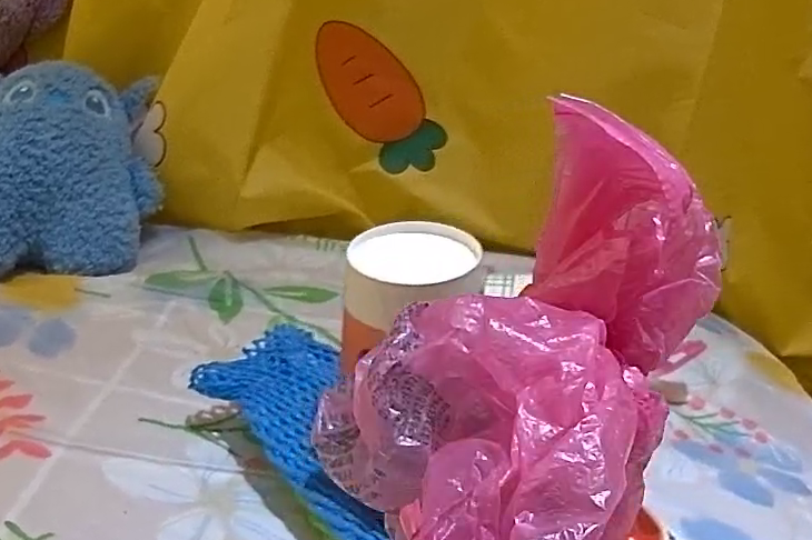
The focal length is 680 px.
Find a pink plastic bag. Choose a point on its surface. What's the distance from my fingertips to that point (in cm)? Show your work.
Where the fingertips would meet: pixel (490, 528), depth: about 13.1 cm
Pink plastic bag: pixel (510, 422), depth: about 10.1 cm
Ahead = object depth - fingertip depth = 10.1 - 13.1 = -3.0 cm
Right of the fingertips: about 0.3 cm
Down from the fingertips: about -2.4 cm
Total distance = sqrt(ahead^2 + right^2 + down^2) = sqrt((-3.0)^2 + 0.3^2 + (-2.4)^2) = 3.9 cm
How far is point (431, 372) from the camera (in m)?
0.107
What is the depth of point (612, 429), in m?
0.101
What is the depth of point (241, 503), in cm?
27.8
